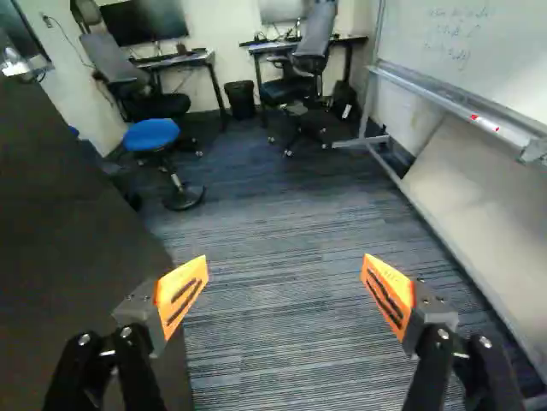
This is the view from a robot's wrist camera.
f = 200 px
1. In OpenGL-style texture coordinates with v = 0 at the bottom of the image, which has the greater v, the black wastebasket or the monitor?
the monitor
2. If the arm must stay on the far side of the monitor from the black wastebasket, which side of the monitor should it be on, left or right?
left
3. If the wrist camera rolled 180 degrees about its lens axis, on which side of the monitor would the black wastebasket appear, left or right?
left
